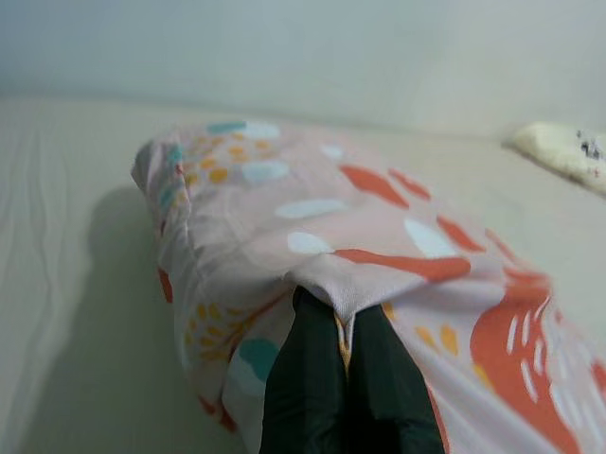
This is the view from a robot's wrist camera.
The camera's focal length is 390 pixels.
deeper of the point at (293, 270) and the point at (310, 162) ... point at (310, 162)
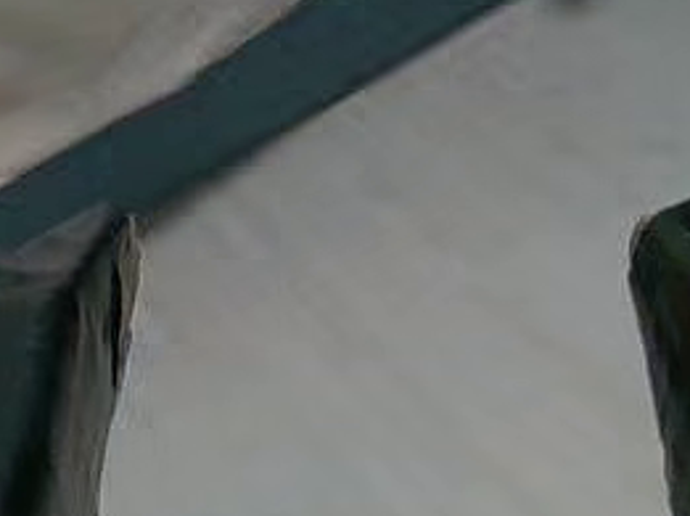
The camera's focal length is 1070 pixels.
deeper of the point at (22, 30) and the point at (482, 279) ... point at (482, 279)
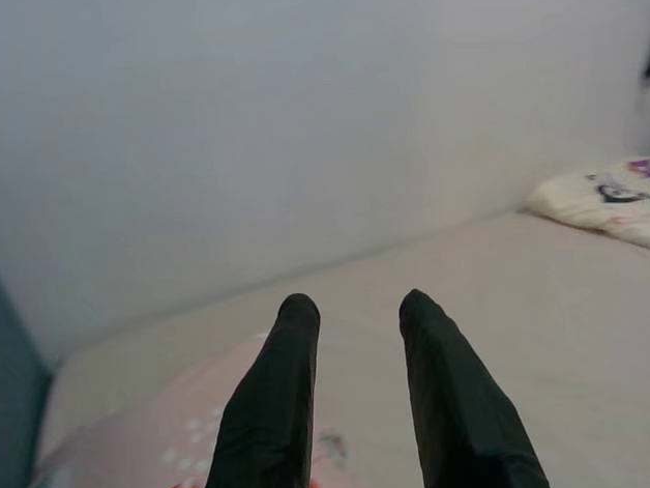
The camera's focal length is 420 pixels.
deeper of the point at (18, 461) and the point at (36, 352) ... point at (36, 352)
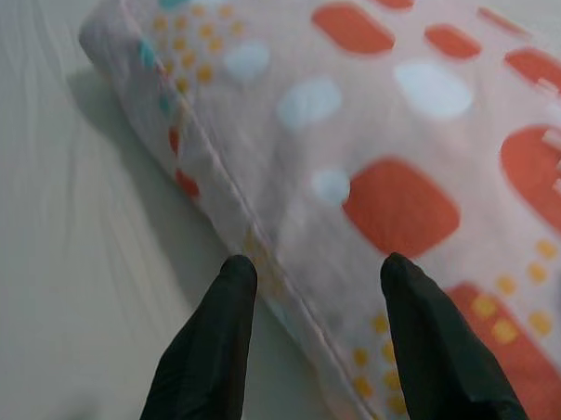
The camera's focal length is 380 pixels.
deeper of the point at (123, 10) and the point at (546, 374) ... point at (123, 10)
